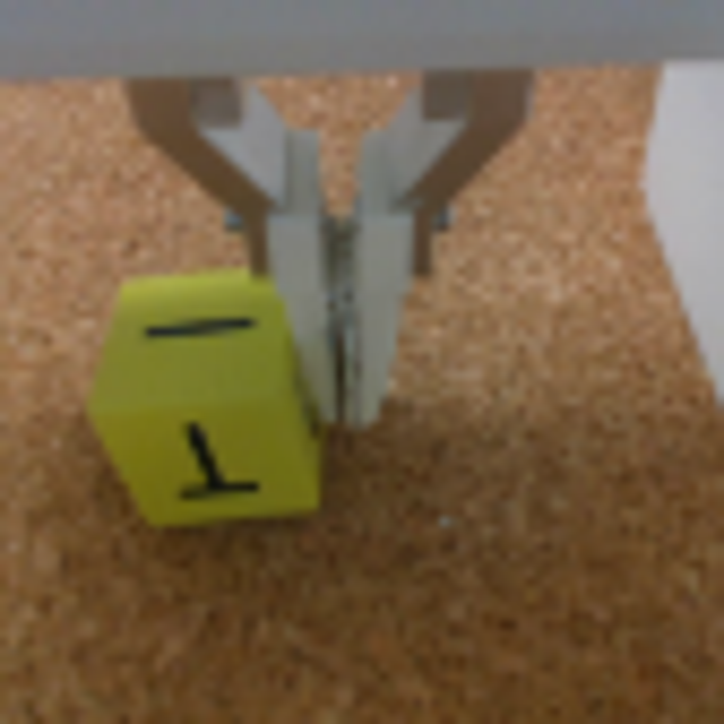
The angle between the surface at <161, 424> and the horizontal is 89 degrees.
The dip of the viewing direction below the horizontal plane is 47 degrees.
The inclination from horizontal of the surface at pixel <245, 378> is 29 degrees.
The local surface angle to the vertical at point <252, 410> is 4 degrees.
